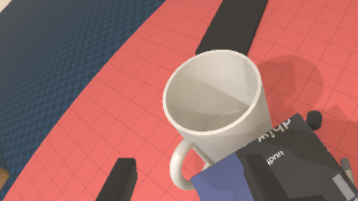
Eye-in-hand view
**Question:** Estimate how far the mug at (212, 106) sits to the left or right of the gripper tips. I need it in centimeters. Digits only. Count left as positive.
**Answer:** -2.7

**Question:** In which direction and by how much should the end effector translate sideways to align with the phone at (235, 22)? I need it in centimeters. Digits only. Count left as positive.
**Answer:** -7.0

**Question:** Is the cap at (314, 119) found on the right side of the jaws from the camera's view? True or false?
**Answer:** true

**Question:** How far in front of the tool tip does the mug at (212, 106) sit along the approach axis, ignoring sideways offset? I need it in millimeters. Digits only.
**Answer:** 182

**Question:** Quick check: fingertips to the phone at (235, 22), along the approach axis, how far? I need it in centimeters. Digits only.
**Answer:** 29.6

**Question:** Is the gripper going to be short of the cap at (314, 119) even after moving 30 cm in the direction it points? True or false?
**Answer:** false

